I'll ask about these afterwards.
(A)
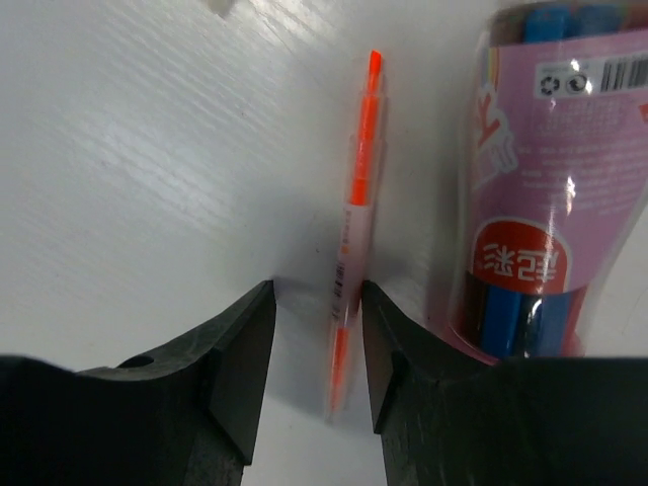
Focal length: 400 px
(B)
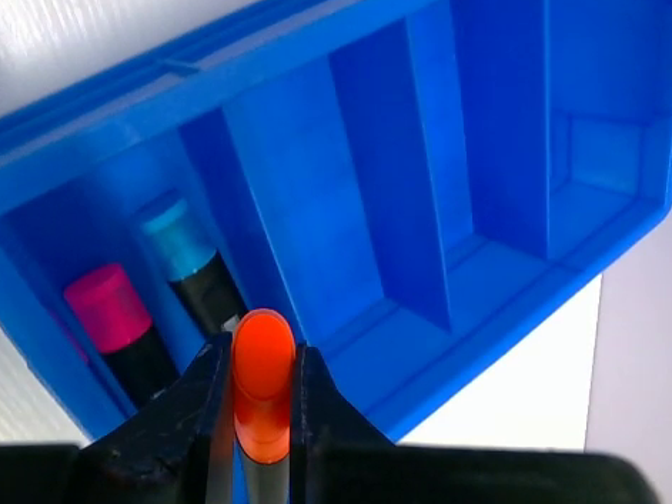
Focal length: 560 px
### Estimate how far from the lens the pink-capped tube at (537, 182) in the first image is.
9.0 cm

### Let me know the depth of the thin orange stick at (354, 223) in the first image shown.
13.7 cm

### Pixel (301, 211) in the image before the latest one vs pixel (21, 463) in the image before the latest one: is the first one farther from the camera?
yes

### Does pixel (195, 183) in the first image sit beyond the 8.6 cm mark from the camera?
yes

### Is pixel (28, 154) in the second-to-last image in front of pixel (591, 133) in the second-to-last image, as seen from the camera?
no

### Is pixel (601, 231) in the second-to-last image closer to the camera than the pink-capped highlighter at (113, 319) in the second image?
yes

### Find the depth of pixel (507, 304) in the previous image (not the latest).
10.6 cm

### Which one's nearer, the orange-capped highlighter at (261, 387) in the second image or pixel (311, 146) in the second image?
the orange-capped highlighter at (261, 387) in the second image

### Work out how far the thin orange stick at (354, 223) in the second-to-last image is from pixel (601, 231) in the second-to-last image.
7.2 cm

